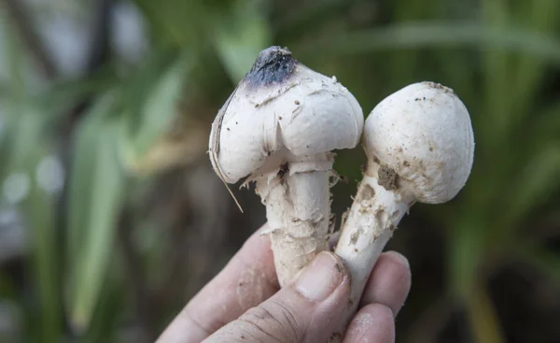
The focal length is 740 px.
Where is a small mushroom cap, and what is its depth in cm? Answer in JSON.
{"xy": [282, 118], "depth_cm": 23.5}
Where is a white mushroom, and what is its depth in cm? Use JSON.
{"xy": [404, 170], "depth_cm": 24.7}
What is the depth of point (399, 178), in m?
0.251
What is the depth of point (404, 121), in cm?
24.2
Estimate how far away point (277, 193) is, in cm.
25.5
